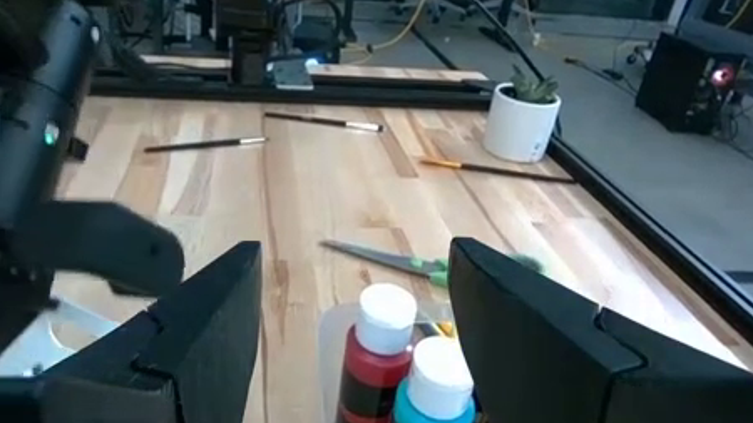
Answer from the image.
If the gripper were to line up with the red bottle at (370, 365), would it shift left or right?
right
In which lateral direction, left or right, does the teal bottle at (432, 402) sit relative to the gripper?
right
Distance the end effector must still advance to draw even with the teal bottle at (432, 402)? (Unit: centimetres) A rough figure will do.
8 cm
How deep is the red bottle at (370, 365) relative to the fingertips, in the gripper's pointing direction? (Unit: centimetres) A rough figure will do.
11 cm
